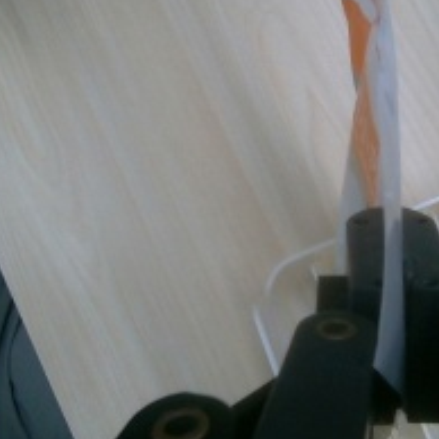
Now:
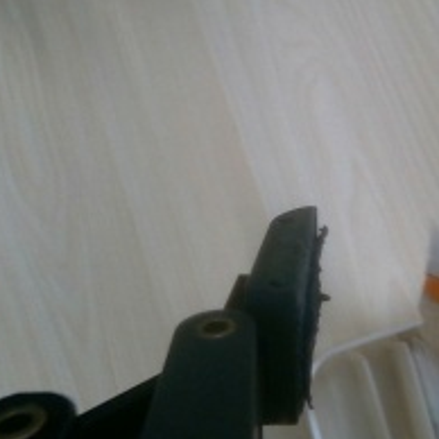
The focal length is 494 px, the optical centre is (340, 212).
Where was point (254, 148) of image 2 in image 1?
[216, 94]
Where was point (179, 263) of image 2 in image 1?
[166, 205]
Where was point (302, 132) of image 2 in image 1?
[257, 71]
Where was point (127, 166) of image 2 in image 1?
[111, 128]
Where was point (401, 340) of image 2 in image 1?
hidden
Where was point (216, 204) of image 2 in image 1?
[190, 150]
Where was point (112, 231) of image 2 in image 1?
[107, 186]
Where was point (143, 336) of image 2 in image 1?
[145, 269]
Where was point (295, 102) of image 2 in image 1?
[248, 45]
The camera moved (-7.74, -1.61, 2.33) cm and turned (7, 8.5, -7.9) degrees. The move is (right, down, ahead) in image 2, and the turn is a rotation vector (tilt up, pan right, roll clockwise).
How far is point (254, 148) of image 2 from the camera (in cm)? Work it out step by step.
Same point in image 1: (216, 94)
Lens distortion: small
Without the rotation = (216, 94) rotated by (-7, -8.5, 7.9) degrees = (153, 131)
Shift in x = 153 - 254 = -101 px
Pixels from centre = 153 - 340 = -187 px
Depth = (focal length * move right - pixels from centre * move ahead) / shift = (494 * (-7.74) - (-187) * 2.33) / (-101) = (-3823.56 - (-435.71)) / (-101) = -3387.85 / (-101) = 33.5 cm
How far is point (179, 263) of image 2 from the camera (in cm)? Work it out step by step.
Same point in image 1: (166, 205)
Lens distortion: small
Without the rotation = (166, 205) rotated by (-7, -8.5, 7.9) degrees = (76, 236)
Shift in x = 76 - 179 = -103 px
Pixels from centre = 76 - 340 = -264 px
Depth = (focal length * move right - pixels from centre * move ahead) / shift = (494 * (-7.74) - (-264) * 2.33) / (-103) = (-3823.56 - (-615.12)) / (-103) = -3208.44 / (-103) = 31.1 cm
